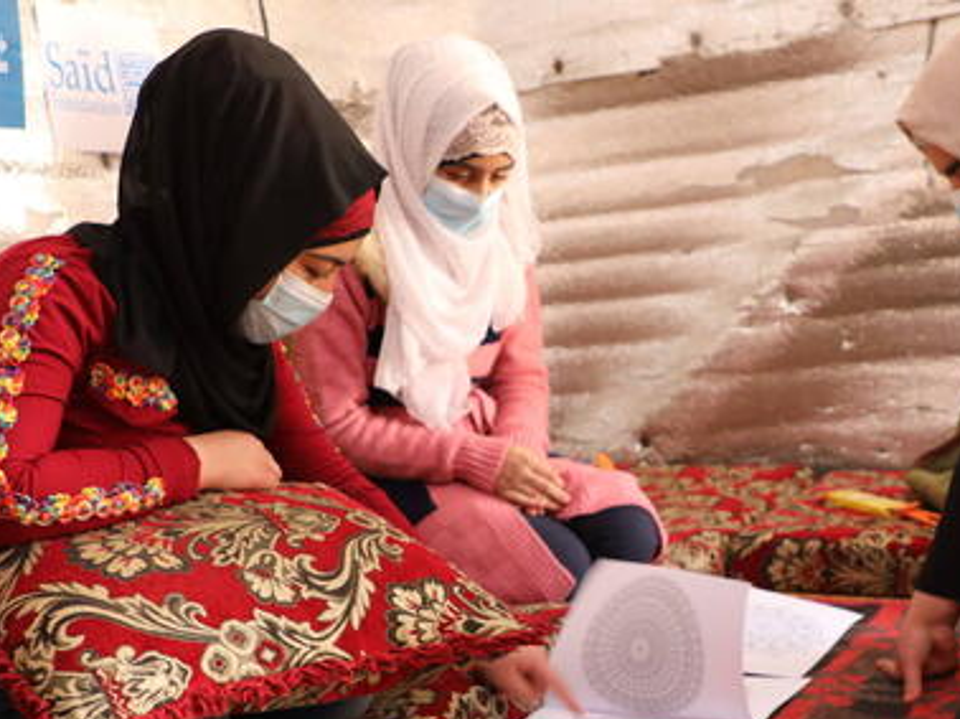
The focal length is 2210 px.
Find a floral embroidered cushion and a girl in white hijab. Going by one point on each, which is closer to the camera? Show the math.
Floral embroidered cushion: at (201, 611), depth ≈ 197.8 cm
Girl in white hijab: at (460, 341), depth ≈ 276.1 cm
Compare the depths: 197.8 < 276.1
Closer: floral embroidered cushion
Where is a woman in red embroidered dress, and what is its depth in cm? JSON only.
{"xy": [105, 435], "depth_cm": 214.5}
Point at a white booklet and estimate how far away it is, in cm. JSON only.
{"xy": [666, 671], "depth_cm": 233.0}
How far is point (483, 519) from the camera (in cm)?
270.0
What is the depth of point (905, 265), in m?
3.459
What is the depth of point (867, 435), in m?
3.563
